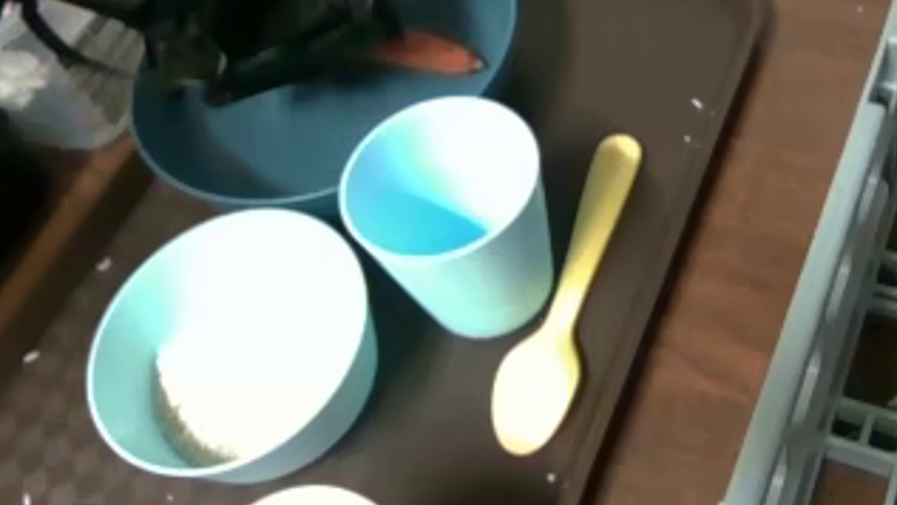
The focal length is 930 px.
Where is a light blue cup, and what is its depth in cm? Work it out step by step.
Position in the image: (444, 217)
Edges: (382, 124), (548, 290)
Apparent span = sqrt((548 - 382)^2 + (290 - 124)^2) = 235 px
Actual span: about 9.6 cm
Distance = focal length * actual span / apparent span = 930 * 9.6 / 235 = 38.0 cm
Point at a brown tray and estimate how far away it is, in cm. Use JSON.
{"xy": [640, 21], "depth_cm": 49.1}
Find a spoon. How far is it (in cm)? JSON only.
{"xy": [540, 373], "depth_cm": 38.0}
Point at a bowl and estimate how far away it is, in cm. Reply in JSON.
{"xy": [248, 290], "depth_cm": 41.0}
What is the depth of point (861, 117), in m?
0.305
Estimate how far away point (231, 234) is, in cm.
39.7
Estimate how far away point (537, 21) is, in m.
0.506
